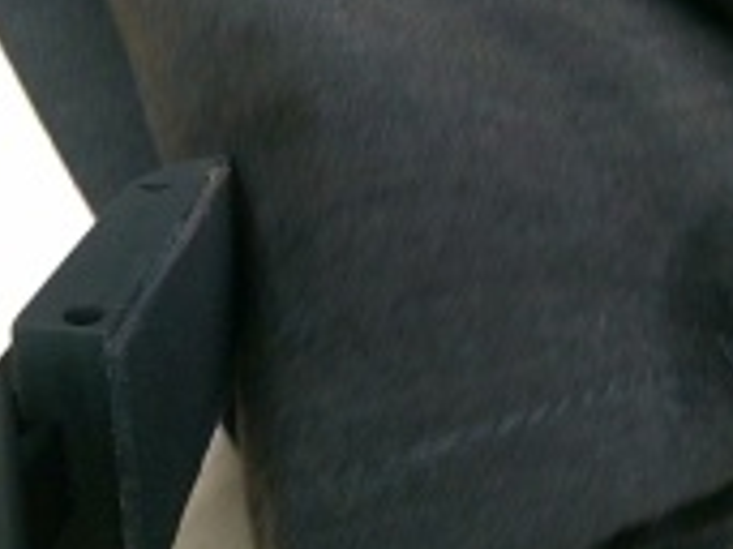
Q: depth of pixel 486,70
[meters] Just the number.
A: 0.093
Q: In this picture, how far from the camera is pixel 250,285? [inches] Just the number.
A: 3.6
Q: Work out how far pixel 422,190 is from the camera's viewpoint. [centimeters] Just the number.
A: 8.6
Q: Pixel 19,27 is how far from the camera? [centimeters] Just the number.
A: 11.9
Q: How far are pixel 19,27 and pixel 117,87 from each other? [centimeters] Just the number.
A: 1.7
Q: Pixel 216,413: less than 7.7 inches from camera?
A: Yes.
